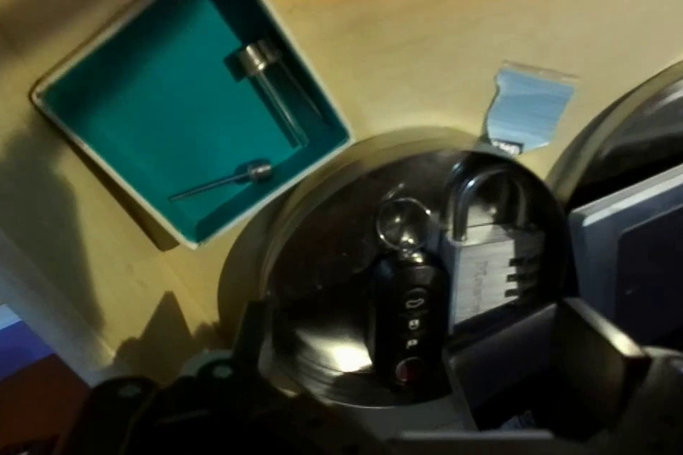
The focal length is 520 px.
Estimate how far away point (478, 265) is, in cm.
20.6
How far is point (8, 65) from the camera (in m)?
0.154
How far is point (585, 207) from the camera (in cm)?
19.2
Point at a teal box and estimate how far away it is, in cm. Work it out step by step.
Position in the image: (154, 100)
Endpoints: (111, 177), (285, 39)
Size in pixels = sqrt((285 - 111)^2 + (177 - 39)^2) = 222 px
Real size ≈ 7.0 cm
Depth = focal length * real size / size in pixels = 520 * 7.0 / 222 = 16.4 cm
